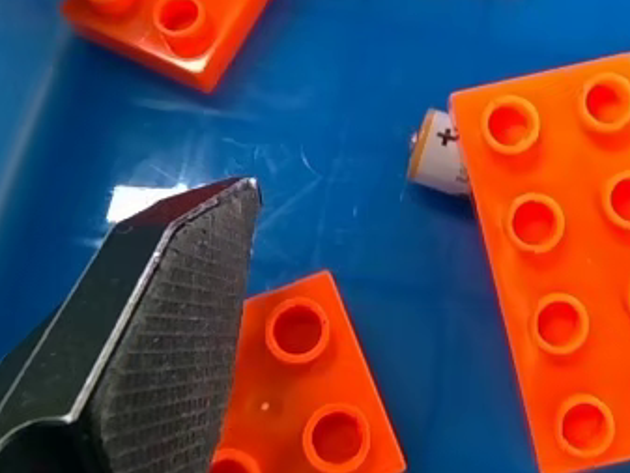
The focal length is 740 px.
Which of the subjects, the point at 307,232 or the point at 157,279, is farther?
the point at 307,232

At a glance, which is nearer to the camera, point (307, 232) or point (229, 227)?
point (229, 227)

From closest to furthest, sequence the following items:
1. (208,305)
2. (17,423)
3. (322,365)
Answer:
(17,423), (208,305), (322,365)

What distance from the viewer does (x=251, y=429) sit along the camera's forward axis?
11.7 centimetres

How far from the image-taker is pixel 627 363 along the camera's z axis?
110 millimetres

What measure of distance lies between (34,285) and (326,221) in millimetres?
53

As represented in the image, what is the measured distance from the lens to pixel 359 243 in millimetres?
139

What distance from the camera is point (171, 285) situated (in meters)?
0.075

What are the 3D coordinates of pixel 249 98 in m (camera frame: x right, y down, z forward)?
(-0.013, -0.028, 0.150)

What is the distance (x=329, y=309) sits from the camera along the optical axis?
0.123m

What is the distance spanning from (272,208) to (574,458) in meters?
0.069

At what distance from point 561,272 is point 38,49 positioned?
0.106 meters

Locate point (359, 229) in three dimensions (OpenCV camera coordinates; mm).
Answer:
(9, -2, 140)

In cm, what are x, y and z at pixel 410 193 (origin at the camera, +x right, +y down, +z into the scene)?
(1.9, -0.8, 14.2)

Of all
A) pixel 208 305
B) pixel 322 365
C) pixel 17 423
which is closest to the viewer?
pixel 17 423

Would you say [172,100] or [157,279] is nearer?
[157,279]

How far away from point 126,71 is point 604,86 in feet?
0.309

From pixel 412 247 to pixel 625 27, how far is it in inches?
2.85

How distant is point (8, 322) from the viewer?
0.138 metres

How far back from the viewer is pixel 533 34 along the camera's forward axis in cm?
15.4

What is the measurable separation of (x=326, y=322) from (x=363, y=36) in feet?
0.215

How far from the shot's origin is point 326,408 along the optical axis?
115 mm

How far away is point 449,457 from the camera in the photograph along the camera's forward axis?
127mm
